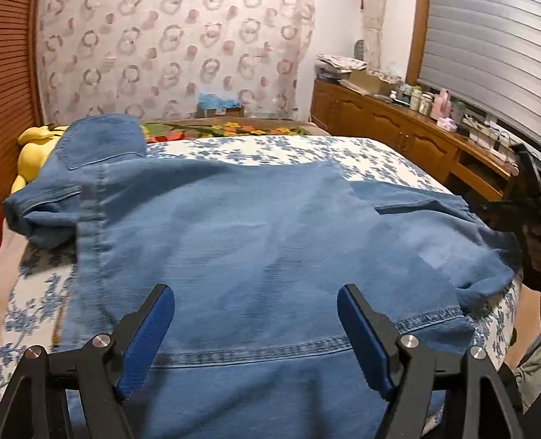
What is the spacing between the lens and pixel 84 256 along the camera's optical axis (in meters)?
0.146

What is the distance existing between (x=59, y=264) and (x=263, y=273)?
0.187m

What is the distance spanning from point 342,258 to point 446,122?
150.6cm

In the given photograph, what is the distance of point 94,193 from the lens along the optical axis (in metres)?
0.157

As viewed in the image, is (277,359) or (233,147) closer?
(277,359)

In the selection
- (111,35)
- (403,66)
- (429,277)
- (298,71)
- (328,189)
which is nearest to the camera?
(429,277)

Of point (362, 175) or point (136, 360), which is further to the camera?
point (362, 175)

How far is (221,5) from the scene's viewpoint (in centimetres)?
144.9

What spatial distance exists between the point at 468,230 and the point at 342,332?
30.1 cm

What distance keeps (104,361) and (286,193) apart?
9.07 inches

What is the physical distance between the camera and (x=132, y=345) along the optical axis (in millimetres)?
69

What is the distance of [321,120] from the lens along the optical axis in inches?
84.65

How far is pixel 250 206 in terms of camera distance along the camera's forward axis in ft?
0.792

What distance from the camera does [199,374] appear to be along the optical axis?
117mm

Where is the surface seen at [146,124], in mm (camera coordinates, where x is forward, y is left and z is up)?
(1234, 653, 510)

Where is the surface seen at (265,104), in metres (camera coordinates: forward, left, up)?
(2.046, 0.035, 0.948)

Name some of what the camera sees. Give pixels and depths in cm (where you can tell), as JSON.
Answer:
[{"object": "back pocket", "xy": [101, 142], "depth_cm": 28.7}, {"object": "yellow plush toy", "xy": [31, 150]}, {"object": "window blind", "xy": [503, 44]}]

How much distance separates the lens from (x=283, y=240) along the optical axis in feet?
0.723
